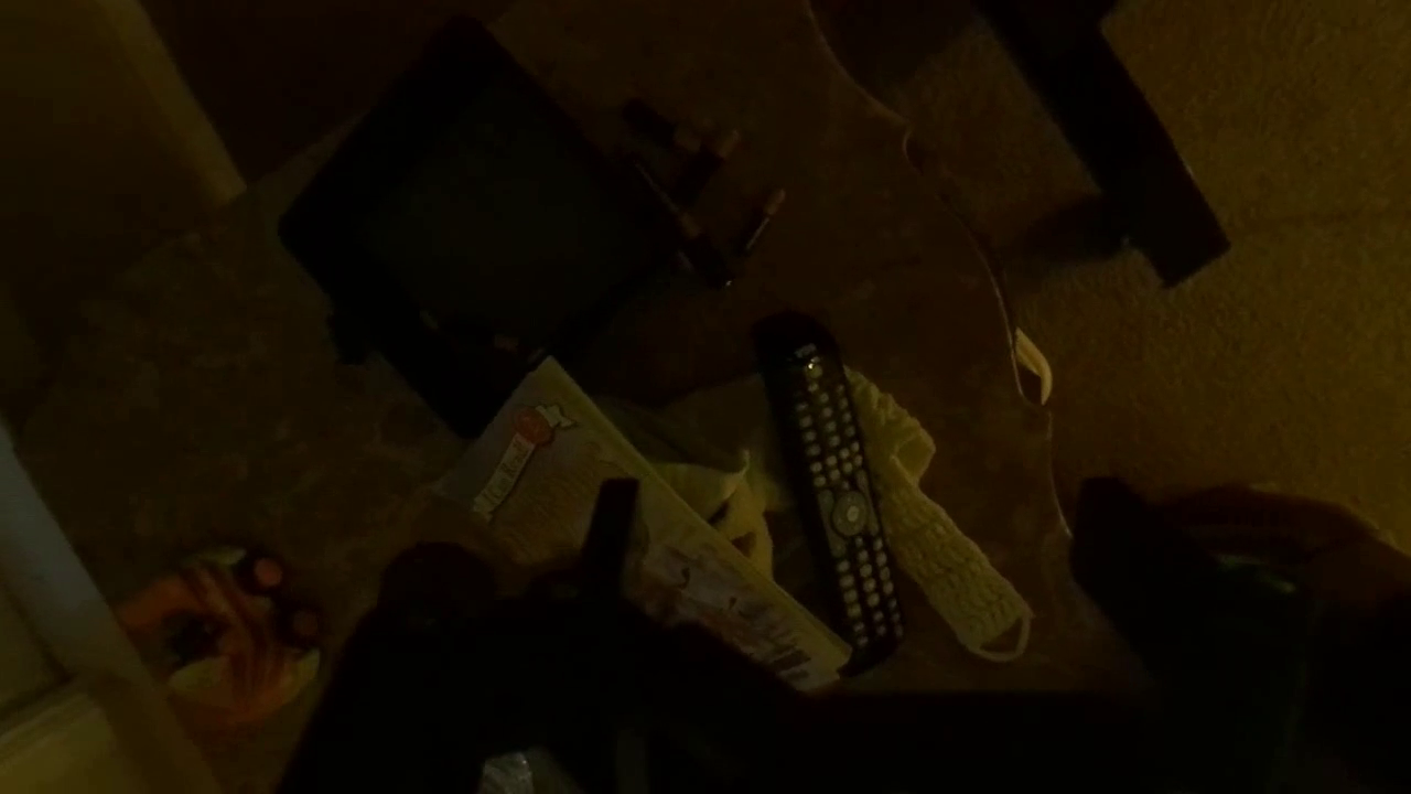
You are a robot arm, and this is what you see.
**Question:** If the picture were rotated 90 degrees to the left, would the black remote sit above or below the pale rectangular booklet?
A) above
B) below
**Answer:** A) above

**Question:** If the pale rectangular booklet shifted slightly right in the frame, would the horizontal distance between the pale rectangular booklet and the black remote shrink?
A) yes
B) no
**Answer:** A) yes

